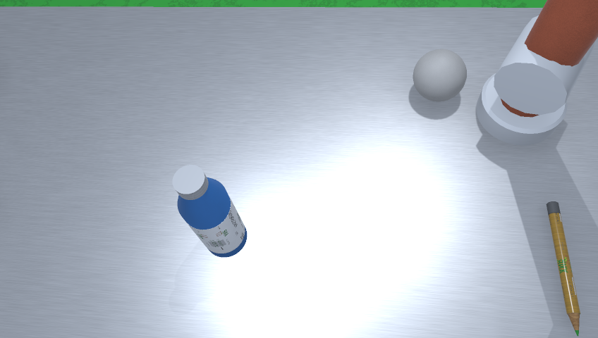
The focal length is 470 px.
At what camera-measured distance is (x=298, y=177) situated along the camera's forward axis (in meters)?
0.593

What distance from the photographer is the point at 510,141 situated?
58.1 centimetres

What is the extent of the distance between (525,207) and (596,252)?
84 mm

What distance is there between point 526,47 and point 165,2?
5.983ft

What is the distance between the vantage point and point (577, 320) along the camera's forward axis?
47.7cm

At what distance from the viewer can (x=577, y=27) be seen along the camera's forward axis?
0.436 metres

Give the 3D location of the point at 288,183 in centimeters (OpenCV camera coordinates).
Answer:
(-1.3, 1.8, 59.0)

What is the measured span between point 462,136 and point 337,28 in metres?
0.251

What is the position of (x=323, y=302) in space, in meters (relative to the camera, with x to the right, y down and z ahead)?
(0.027, 0.147, 0.517)

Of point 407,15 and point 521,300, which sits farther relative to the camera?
point 407,15

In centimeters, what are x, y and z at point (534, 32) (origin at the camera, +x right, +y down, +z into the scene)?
(24.1, -13.9, 48.0)

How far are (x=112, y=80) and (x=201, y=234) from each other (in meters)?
0.337

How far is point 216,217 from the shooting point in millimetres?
459

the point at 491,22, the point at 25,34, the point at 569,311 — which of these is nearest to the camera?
the point at 569,311

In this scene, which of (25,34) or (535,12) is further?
(25,34)

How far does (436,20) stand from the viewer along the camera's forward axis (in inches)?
27.39

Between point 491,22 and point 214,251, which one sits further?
point 491,22

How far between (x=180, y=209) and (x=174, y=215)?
0.133 metres

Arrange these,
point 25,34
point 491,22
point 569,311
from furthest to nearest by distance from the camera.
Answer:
point 25,34
point 491,22
point 569,311

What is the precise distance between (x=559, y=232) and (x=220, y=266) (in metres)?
0.382

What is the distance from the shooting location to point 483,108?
1.916 ft

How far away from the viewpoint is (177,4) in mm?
2008

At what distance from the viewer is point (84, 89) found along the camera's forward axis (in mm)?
692
